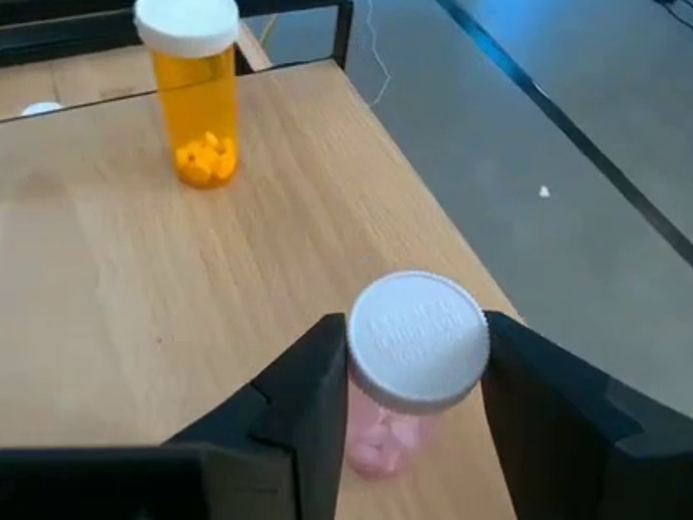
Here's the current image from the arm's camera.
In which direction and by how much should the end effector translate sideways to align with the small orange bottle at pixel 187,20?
Left: 0.058 m.
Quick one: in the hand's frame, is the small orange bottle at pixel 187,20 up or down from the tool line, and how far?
Up: 0.061 m.
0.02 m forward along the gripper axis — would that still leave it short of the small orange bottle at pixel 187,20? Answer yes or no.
Yes.
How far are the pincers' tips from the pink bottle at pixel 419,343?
0.012 m.
